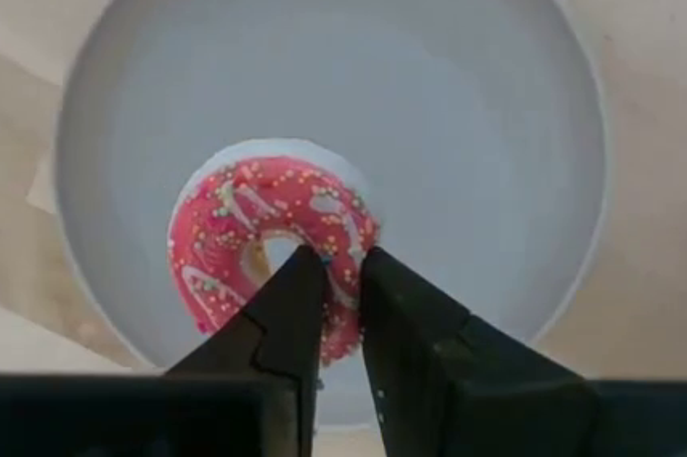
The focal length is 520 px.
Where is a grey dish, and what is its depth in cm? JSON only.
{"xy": [471, 114], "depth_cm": 18.2}
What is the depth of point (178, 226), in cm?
10.7
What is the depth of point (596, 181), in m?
0.179
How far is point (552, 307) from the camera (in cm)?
19.1
